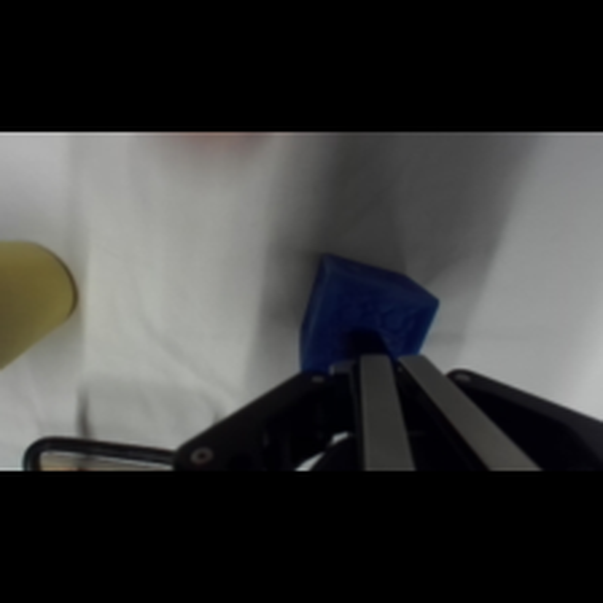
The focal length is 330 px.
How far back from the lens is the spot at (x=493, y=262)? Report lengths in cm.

~19.4 centimeters

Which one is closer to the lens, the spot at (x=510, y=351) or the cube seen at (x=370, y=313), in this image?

The cube seen at (x=370, y=313)

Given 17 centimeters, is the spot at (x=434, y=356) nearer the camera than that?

No

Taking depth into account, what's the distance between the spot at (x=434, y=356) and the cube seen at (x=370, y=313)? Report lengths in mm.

~89 millimeters

